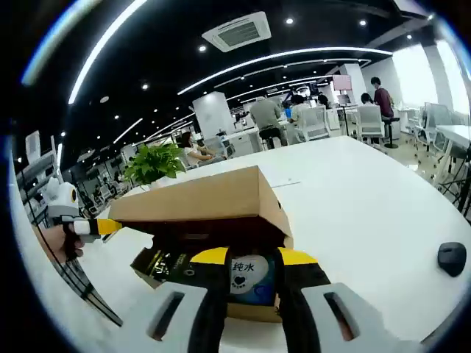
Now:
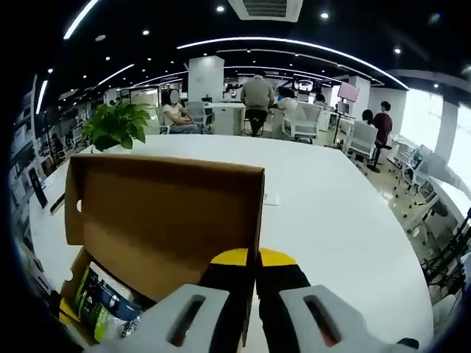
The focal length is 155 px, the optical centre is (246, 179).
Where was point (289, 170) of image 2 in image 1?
[304, 160]
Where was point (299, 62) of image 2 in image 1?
[291, 71]
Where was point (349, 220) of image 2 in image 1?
[357, 175]
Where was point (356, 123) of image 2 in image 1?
[359, 108]
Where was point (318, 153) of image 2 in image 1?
[328, 144]
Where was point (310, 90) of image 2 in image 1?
[309, 94]
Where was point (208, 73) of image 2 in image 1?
[214, 109]
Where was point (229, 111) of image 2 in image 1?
[246, 138]
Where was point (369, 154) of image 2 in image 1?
[381, 133]
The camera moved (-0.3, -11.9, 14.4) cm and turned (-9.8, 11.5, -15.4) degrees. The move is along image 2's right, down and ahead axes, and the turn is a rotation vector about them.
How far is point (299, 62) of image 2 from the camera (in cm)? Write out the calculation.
In image 1: (291, 71)
Lens distortion: too large to triangulate
Depth by eye ≈ 445.0 cm
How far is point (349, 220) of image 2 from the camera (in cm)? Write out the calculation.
In image 1: (357, 175)
Lens distortion: too large to triangulate
Depth by eye ≈ 35.5 cm
